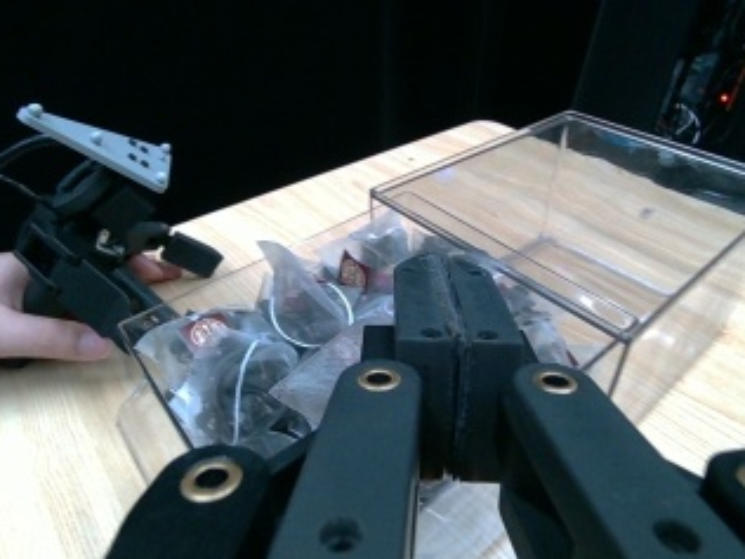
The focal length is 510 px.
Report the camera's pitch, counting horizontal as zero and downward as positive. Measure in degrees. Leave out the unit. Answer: 38
